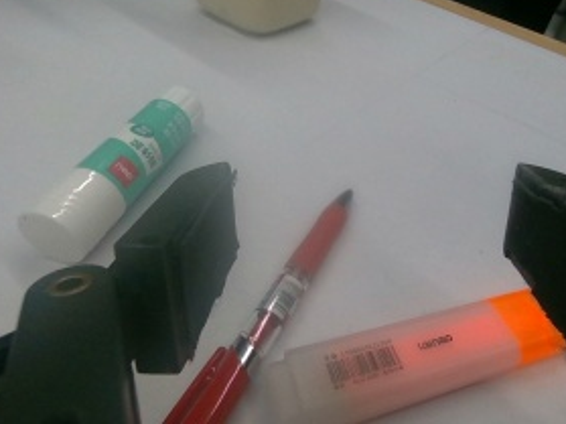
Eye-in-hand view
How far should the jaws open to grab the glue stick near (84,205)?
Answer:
0.024 metres
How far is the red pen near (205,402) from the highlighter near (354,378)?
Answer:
0.044 metres
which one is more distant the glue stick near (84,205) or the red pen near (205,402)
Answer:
the glue stick
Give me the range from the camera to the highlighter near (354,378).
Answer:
0.131 metres
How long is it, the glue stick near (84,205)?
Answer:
0.095 metres
